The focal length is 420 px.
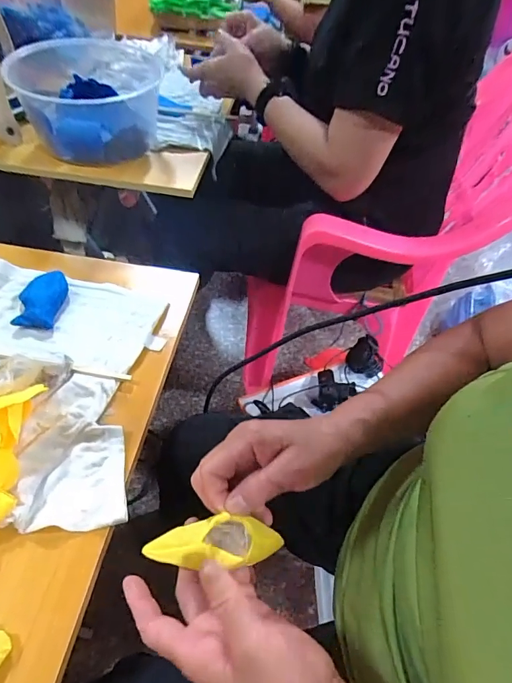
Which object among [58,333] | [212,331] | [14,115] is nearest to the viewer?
[58,333]

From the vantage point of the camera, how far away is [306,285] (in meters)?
0.83

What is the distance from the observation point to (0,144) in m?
0.71

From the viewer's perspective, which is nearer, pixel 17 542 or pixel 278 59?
pixel 17 542

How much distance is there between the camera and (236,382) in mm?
1099

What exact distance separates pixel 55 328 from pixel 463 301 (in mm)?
1156

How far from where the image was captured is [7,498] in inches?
13.44

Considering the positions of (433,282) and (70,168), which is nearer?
(70,168)

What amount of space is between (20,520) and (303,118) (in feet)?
2.15

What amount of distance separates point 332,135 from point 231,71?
0.23 metres

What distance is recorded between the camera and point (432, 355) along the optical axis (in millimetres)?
370

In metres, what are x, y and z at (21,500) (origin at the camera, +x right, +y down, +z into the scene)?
(-0.206, 0.143, 0.348)

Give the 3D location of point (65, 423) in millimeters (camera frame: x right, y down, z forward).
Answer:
(-190, 87, 406)

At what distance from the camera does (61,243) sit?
892mm

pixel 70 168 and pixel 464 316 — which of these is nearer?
pixel 70 168

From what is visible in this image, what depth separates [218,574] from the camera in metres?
0.24

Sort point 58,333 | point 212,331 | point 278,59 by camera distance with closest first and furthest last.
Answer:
point 58,333 < point 278,59 < point 212,331

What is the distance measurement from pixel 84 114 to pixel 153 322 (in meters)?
0.36

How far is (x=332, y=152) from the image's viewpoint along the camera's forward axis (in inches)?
26.56

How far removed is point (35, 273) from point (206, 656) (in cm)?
51.4

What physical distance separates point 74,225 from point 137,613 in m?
0.80

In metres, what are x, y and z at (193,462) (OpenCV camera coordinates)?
(-0.142, 0.287, 0.920)

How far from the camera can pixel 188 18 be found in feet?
4.43
